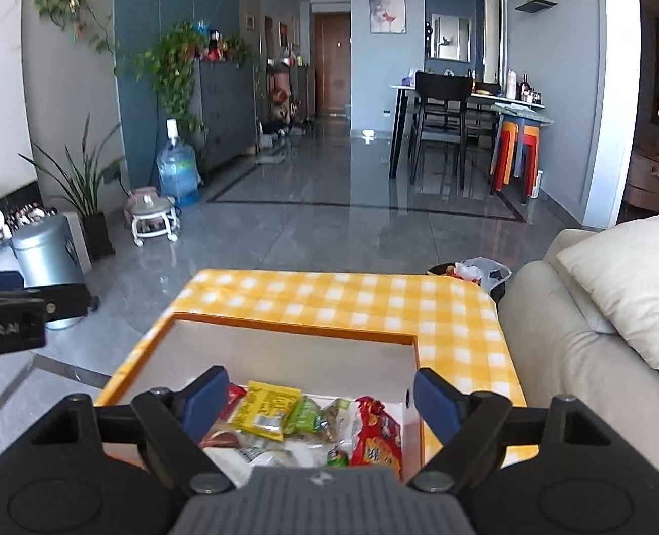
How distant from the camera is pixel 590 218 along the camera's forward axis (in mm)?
1893

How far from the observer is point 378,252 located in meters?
1.78

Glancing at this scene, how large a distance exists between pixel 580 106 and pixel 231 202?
7.806 feet

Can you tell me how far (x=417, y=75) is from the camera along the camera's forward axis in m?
2.42

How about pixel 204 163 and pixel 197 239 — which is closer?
pixel 197 239

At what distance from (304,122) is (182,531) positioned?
5.49 meters

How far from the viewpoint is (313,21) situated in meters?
4.79

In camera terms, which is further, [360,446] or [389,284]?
[389,284]

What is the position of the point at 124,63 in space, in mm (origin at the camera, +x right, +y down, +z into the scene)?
(-1288, -1314, 1900)

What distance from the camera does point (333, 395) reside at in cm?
45.7

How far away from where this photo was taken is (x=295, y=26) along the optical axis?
4.85 m

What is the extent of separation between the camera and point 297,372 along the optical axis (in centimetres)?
44.7

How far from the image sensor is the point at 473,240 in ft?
6.30

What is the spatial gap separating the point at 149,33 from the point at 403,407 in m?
2.80

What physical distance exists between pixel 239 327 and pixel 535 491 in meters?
0.40

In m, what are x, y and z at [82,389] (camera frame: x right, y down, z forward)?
(-0.751, 0.364, 0.939)

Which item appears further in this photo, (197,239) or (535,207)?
(535,207)

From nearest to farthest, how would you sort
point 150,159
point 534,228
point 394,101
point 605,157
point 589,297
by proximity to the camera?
point 589,297 < point 605,157 < point 534,228 < point 150,159 < point 394,101

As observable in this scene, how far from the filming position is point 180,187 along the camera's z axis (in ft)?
7.46

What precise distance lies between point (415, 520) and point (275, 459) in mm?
297

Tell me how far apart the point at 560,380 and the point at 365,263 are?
116.8cm

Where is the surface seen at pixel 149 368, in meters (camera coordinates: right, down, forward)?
(-0.200, 0.112, 0.380)

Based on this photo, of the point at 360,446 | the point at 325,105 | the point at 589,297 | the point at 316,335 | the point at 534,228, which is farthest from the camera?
the point at 325,105
